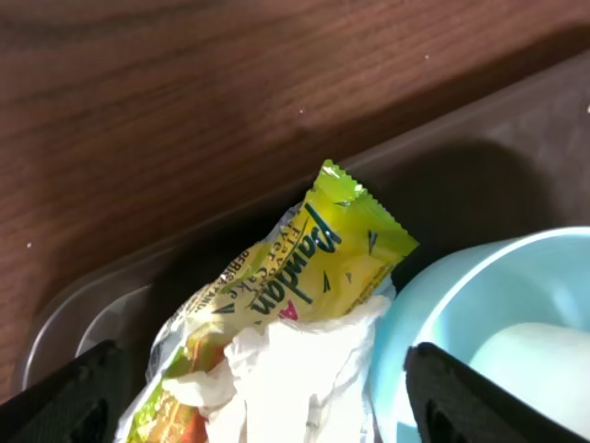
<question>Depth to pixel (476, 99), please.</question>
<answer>172 mm</answer>
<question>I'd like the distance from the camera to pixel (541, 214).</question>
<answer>178 mm</answer>
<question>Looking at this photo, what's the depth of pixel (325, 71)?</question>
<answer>160 mm</answer>
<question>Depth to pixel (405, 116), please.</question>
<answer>167 mm</answer>
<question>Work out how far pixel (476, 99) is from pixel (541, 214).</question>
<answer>57 mm</answer>
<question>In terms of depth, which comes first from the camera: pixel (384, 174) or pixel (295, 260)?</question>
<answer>pixel (295, 260)</answer>
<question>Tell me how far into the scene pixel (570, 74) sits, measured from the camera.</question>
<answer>172 mm</answer>
